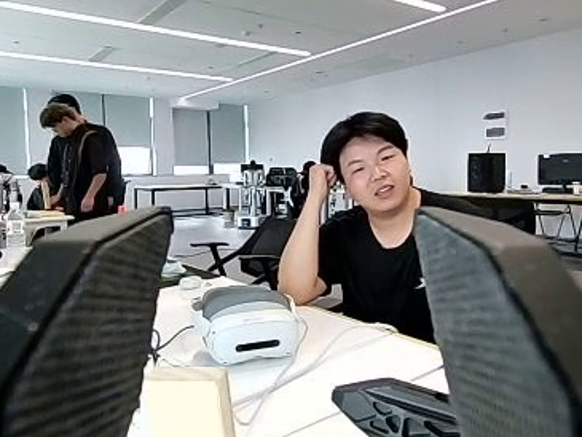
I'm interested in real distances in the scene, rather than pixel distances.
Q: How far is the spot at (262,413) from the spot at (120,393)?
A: About 62.4 cm.
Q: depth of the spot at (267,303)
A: About 84.9 cm.
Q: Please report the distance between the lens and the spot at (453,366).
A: About 8.2 cm.
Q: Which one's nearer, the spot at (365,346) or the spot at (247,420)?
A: The spot at (247,420).
